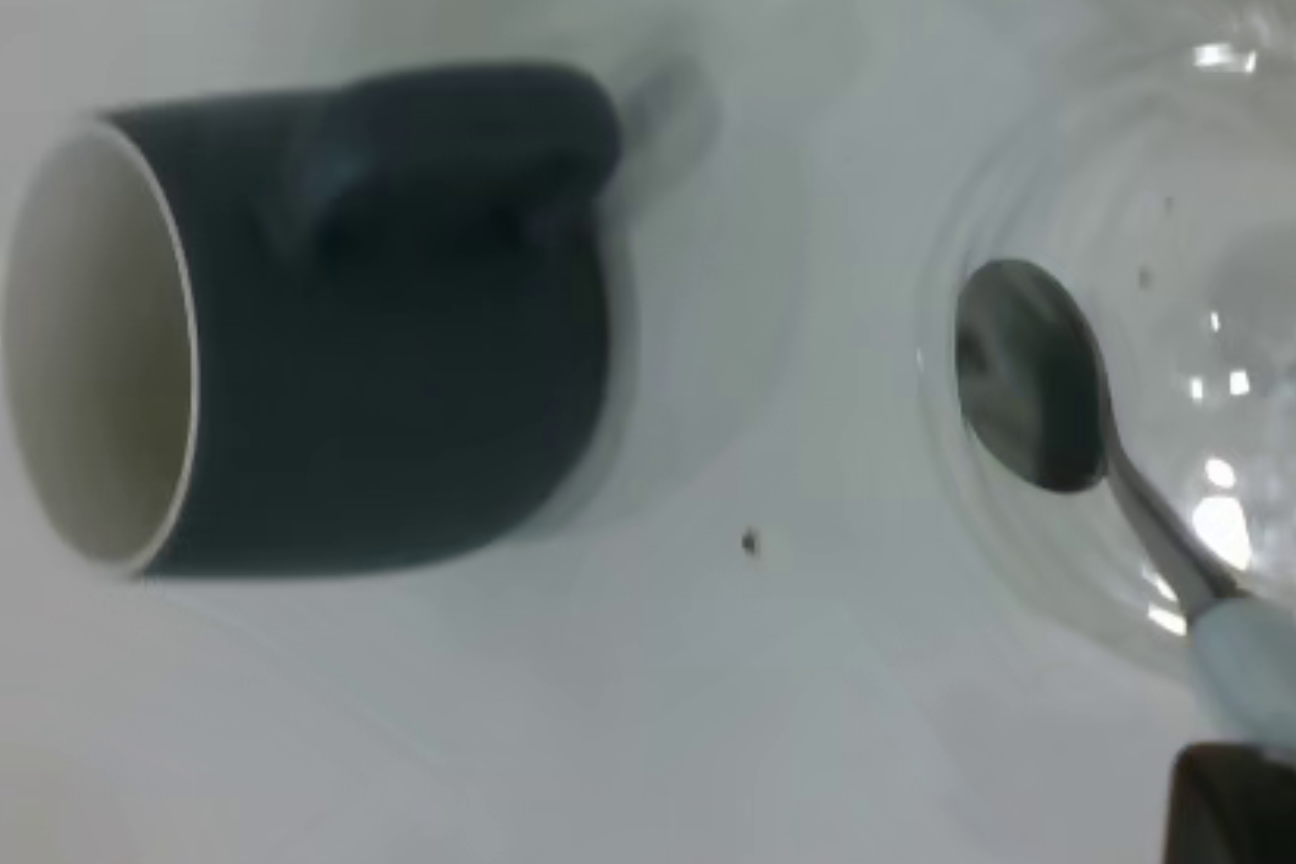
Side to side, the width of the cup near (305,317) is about 11 centimeters.
